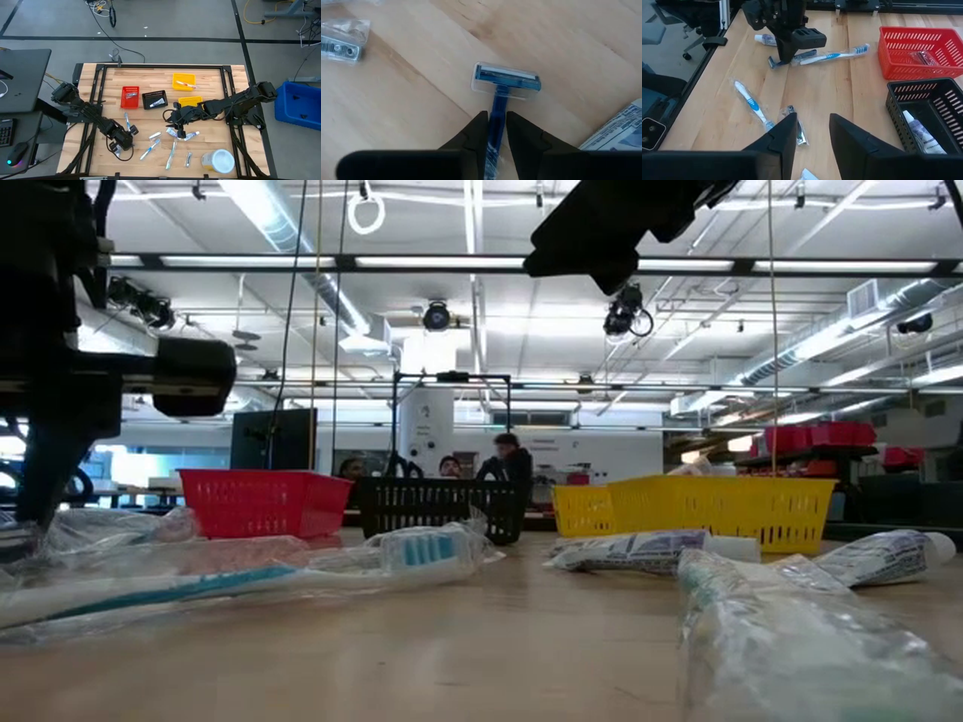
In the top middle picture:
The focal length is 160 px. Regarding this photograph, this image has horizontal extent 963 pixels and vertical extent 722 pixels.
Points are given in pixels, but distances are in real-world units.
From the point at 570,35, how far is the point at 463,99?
0.084 m

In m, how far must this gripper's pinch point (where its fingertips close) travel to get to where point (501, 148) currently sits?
0.021

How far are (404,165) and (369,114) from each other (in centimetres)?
11.9

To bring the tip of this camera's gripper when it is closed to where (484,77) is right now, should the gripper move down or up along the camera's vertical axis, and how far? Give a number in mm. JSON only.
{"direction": "up", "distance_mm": 28}

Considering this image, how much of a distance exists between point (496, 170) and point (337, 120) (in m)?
0.136

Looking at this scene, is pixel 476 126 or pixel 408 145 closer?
pixel 476 126

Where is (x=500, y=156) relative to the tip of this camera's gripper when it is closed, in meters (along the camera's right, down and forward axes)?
(0.002, 0.027, 0.004)

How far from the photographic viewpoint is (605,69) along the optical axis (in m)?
0.103

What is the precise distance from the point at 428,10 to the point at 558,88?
109 millimetres

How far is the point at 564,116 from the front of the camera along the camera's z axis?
0.107m

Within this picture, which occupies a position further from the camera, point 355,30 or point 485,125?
point 355,30

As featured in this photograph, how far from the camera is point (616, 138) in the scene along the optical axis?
0.290ft

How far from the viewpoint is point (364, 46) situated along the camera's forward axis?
0.129m

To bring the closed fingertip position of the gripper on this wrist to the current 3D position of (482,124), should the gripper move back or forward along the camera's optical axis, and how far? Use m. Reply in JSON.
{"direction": "back", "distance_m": 0.024}

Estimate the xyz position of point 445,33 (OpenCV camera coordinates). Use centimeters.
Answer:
(-2.7, -4.3, 11.9)

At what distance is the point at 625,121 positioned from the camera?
0.297ft

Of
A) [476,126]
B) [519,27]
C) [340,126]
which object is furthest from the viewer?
[340,126]

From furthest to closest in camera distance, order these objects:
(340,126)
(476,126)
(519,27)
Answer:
(340,126) → (519,27) → (476,126)

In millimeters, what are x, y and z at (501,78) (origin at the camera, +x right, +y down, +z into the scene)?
(11, -8, 96)

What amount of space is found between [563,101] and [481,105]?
0.055 m

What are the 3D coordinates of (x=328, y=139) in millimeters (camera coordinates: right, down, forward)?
(-129, 40, 135)

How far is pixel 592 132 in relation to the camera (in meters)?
0.105

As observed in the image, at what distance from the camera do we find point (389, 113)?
12.6 cm

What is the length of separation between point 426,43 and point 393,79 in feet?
0.124

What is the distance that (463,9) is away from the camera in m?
0.117

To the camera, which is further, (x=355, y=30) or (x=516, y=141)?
(x=355, y=30)

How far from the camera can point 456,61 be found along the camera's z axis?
0.386 feet
